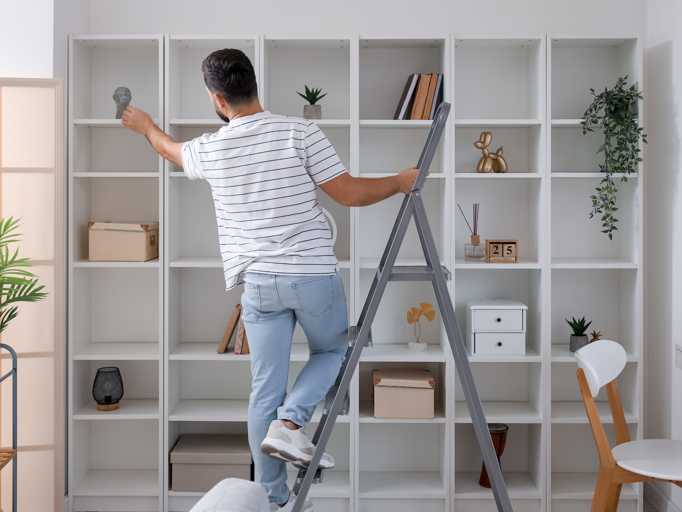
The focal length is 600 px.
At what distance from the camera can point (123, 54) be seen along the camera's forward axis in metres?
2.96

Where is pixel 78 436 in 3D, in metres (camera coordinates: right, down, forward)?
(-1.23, 0.84, 2.81)

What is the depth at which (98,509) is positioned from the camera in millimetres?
2777

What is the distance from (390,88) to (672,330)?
1721 mm

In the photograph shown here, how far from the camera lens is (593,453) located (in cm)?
299

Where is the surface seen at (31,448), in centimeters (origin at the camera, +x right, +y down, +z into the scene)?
(-129, 80, 251)

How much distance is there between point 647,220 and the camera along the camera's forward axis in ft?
9.50

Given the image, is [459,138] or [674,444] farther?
[459,138]

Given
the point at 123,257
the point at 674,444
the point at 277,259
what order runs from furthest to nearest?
the point at 123,257, the point at 674,444, the point at 277,259

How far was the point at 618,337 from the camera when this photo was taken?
2.98 meters

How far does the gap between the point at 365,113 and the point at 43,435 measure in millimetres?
2049

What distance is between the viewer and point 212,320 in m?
3.02

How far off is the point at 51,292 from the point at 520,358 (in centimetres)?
205

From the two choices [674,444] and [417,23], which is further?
[417,23]

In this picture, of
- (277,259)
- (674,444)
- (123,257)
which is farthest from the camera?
(123,257)

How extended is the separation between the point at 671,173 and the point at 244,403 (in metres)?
2.25

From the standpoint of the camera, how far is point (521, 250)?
300 cm

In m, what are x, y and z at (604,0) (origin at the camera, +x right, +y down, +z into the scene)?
(1.29, -1.25, 2.95)

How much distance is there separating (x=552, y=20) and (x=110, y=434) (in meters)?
3.00

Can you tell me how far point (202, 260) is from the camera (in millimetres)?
2804

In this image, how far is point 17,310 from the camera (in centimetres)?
242

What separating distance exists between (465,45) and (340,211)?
0.98 metres

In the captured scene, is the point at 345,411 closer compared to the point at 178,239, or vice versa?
the point at 345,411
